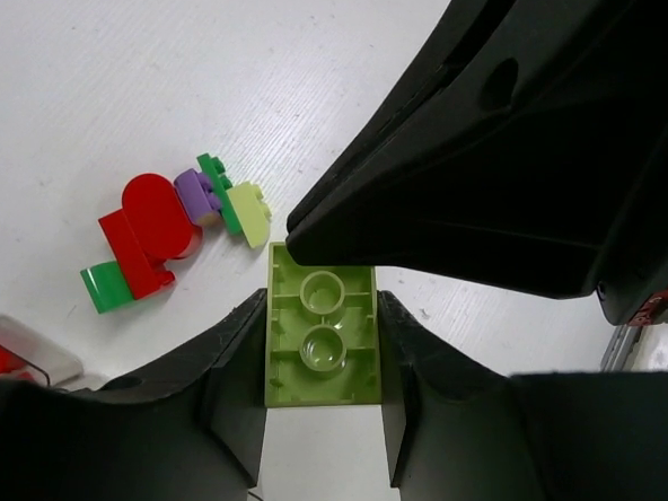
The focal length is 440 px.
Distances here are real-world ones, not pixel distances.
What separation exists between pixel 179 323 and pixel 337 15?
0.304 metres

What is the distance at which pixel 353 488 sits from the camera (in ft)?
1.182

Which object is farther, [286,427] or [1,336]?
[286,427]

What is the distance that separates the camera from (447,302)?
0.395 m

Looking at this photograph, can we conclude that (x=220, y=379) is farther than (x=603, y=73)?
Yes

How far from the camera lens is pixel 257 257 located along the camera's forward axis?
1.192 ft

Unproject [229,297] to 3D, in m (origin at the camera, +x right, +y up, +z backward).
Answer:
(-0.084, -0.038, -0.355)

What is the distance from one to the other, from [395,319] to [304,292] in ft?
0.102

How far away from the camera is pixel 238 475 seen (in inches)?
3.71

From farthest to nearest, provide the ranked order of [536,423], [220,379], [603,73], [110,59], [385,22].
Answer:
[385,22] > [110,59] > [220,379] > [603,73] > [536,423]

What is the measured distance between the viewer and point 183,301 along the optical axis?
348 mm

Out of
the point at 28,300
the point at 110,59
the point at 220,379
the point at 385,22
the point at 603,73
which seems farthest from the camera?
the point at 385,22

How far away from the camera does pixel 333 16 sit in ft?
1.313

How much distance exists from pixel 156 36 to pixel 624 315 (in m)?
0.391

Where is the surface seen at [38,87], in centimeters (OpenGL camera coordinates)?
(-22.8, 12.6, -34.1)

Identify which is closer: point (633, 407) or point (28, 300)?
point (633, 407)

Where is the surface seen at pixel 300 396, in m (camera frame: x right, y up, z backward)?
(-0.009, -0.041, -0.125)

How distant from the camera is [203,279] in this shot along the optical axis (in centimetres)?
35.2

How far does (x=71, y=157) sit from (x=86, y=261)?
0.082 meters

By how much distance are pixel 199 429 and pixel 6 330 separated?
30.5 centimetres

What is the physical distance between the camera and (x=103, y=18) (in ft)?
1.171

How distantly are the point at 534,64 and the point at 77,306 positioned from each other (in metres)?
0.354

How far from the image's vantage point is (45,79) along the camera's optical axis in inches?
13.50
